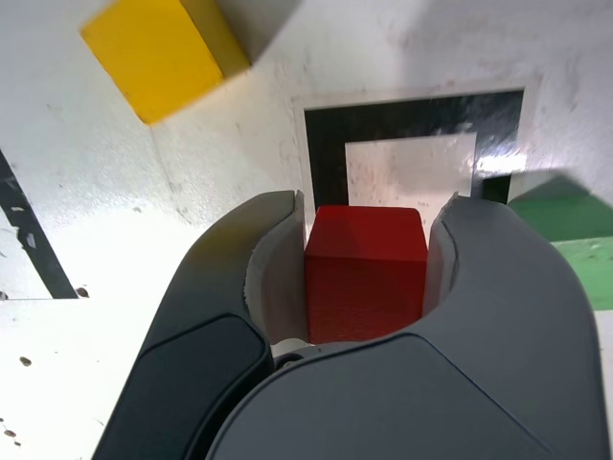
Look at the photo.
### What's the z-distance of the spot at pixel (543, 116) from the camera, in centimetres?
Approximately 16.6 cm.

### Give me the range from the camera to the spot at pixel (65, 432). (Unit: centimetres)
Depth: 34.0 cm.

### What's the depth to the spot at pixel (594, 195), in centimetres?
I'd estimate 18.0 cm.

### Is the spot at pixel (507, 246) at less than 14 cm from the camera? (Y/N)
Y

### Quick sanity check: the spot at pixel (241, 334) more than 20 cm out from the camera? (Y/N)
N

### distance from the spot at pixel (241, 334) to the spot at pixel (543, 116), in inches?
Estimated: 6.6 in.

